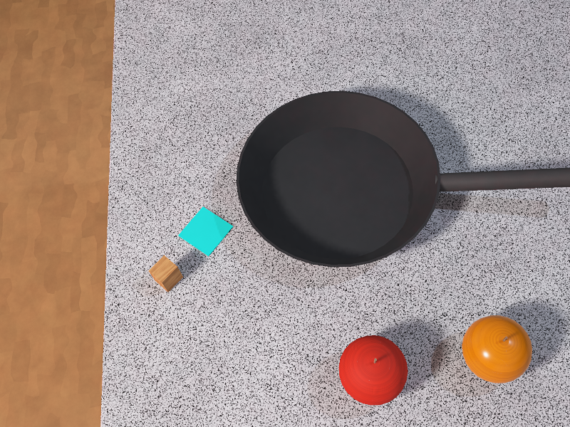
(1) what depth is the block at (166, 273) at
A: 0.447m B: 0.735m
Solution: B
(2) How far from the camera would you say point (411, 136) is?
A: 1.551m B: 0.799m
Solution: B
(3) what is distance of the pan at (351, 178) to the camera
A: 0.809m B: 0.512m C: 0.324m
Solution: A
